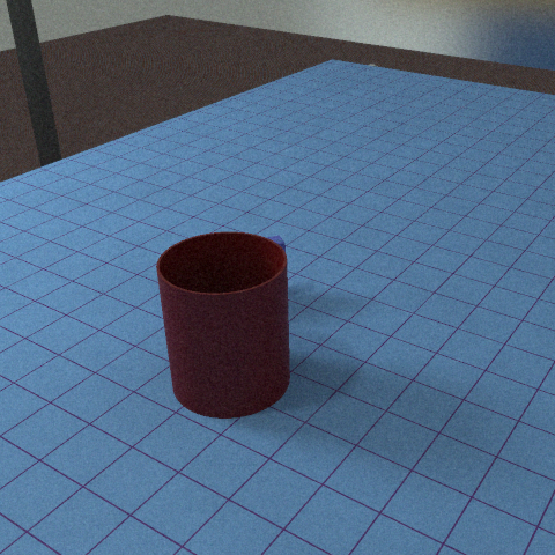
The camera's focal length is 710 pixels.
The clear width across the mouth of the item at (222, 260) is 65 mm.
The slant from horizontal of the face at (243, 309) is 90°.
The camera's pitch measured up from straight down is 60°.
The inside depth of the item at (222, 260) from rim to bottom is 75 mm.
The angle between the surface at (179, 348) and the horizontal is 90°.
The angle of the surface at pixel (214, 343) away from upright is 0°.
